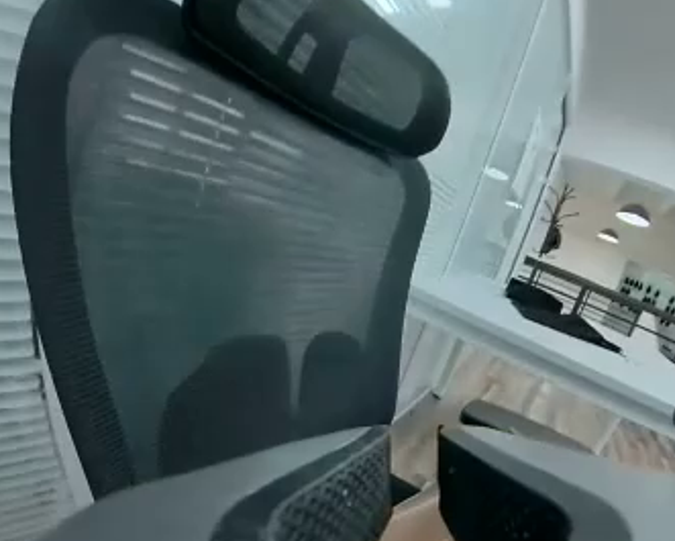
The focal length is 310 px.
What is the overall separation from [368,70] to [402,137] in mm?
103

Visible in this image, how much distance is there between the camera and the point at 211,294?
274 mm

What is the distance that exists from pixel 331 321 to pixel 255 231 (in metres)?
0.147

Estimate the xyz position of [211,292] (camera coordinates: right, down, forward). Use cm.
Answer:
(-11.2, 1.9, 27.4)

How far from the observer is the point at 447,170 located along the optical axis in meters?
0.826

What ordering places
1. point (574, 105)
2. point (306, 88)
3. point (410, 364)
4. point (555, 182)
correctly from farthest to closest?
point (555, 182)
point (574, 105)
point (410, 364)
point (306, 88)

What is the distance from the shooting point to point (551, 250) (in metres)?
2.511

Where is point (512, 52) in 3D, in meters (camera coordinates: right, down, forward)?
(0.577, -0.795, 0.844)

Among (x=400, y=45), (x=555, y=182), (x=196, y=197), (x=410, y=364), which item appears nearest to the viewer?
(x=196, y=197)

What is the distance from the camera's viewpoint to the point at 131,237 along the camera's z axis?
226 millimetres

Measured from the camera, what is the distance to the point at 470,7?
57.8 cm

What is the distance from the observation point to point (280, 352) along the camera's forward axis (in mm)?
328

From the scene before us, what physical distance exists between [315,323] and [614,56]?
397.1cm

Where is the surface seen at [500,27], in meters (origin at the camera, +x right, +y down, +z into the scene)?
(0.456, -0.762, 0.716)

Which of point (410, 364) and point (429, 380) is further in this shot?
point (429, 380)

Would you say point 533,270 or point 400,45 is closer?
point 400,45

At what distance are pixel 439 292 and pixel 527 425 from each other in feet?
1.286

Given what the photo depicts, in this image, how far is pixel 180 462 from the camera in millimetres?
244

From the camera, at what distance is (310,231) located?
1.146ft

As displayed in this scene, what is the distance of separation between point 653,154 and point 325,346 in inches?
144.48

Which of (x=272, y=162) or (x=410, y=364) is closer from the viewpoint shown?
(x=272, y=162)

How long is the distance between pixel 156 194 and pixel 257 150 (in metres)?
0.103

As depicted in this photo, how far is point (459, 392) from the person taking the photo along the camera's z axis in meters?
1.783
